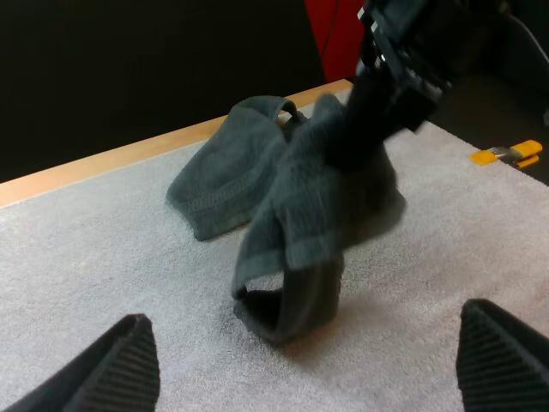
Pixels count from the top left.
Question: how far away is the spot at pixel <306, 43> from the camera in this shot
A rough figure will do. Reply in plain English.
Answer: The spot at pixel <306, 43> sits 125 centimeters from the camera.

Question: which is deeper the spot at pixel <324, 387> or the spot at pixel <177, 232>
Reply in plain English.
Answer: From the camera's viewpoint, the farther of the spot at pixel <324, 387> and the spot at pixel <177, 232> is the spot at pixel <177, 232>.

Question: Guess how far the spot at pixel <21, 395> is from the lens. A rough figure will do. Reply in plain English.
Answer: From where the picture was taken, the spot at pixel <21, 395> is about 47 centimeters away.

